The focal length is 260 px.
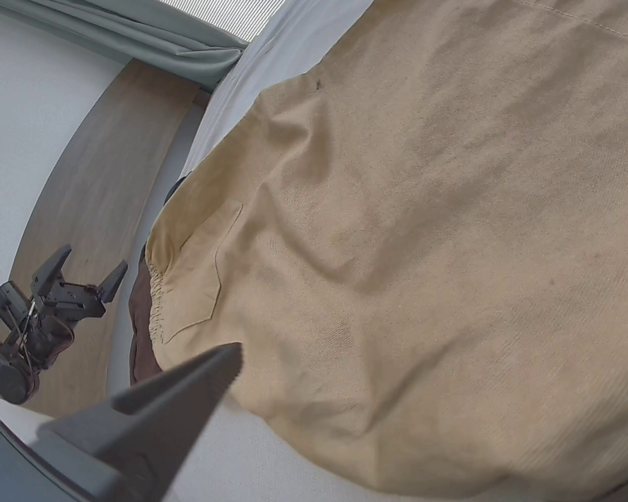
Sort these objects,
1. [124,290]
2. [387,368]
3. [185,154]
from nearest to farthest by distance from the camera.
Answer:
[387,368]
[124,290]
[185,154]

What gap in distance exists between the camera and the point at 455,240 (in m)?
0.084

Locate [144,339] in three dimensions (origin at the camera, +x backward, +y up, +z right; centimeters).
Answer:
(-42.0, -15.9, -29.8)

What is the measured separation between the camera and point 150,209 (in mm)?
927

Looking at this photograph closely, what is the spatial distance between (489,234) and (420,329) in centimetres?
4.1

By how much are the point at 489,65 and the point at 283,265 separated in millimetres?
148

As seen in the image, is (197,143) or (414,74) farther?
(197,143)

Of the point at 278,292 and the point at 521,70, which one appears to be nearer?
the point at 521,70

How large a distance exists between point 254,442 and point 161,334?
18.7 cm

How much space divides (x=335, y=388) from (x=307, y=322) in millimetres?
36

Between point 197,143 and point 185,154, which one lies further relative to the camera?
point 185,154

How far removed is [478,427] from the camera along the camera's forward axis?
6.4 cm

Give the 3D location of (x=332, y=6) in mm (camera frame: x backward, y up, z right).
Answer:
(-258, 320, 14)

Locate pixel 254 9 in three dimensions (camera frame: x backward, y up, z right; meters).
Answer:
(-0.872, 1.051, -0.304)

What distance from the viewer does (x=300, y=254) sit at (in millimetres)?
152

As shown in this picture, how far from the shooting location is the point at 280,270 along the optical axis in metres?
0.156

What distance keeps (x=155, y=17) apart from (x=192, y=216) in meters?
1.213

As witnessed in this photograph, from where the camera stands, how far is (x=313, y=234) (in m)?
0.149

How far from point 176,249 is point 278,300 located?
231 millimetres

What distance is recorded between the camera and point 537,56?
0.061 metres

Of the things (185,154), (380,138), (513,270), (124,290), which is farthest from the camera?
(185,154)

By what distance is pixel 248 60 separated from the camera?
66.9cm

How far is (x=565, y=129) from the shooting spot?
54mm
